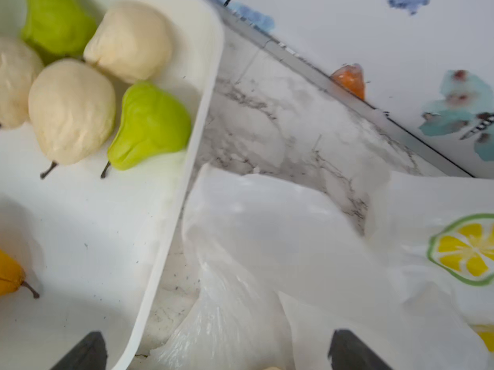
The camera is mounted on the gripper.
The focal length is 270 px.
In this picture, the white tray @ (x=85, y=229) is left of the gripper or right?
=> Confirmed: left.
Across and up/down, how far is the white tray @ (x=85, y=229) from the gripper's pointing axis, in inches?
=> Go 5.1 in to the left and 2.3 in down.
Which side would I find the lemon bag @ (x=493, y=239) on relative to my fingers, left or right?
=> I'm going with right.
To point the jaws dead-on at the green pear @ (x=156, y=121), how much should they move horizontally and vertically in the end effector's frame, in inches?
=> The sideways and vertical offset from the gripper's axis to the green pear @ (x=156, y=121) is 2.1 in to the left and 1.5 in up.
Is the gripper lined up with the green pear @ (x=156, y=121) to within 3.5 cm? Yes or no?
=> No.
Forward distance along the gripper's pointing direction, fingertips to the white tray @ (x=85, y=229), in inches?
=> Approx. 6.4 in.
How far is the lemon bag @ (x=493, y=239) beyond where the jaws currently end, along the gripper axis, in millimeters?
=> Estimated 116 mm.
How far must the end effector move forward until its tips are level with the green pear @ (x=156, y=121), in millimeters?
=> That'd be 182 mm.
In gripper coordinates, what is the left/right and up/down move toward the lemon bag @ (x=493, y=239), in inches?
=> The alignment correction needed for the lemon bag @ (x=493, y=239) in the gripper's own frame is 8.9 in to the right and 1.4 in down.
